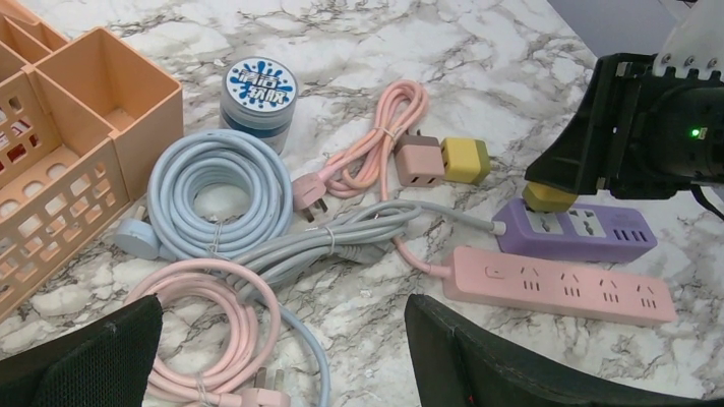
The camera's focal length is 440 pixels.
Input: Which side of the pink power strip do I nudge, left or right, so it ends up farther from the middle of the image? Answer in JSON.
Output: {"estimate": "left"}
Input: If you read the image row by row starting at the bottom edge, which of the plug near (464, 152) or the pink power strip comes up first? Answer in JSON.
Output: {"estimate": "the pink power strip"}
